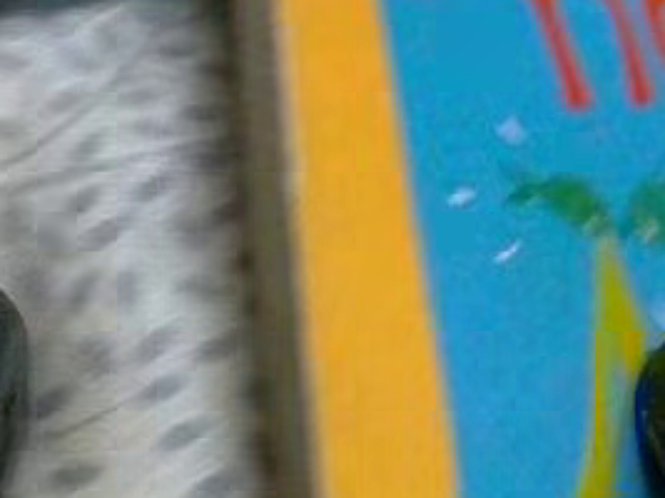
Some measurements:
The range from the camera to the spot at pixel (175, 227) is 11.9cm.
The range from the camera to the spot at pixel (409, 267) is 9.7cm.
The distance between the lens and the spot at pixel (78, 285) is 11.3cm.
